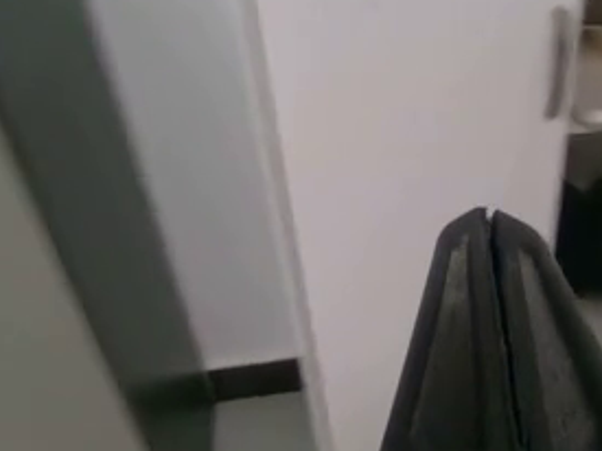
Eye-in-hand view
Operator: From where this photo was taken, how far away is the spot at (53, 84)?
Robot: About 66.8 cm
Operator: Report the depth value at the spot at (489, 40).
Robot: About 53.2 cm
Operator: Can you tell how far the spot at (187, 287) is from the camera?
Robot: About 103.7 cm
